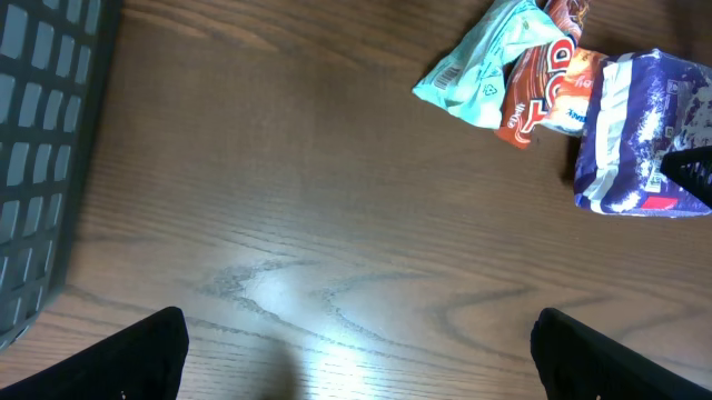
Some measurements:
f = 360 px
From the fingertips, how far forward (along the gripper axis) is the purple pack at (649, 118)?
231 mm.

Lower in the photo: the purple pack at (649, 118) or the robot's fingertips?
The robot's fingertips.

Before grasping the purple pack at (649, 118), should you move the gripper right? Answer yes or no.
Yes.

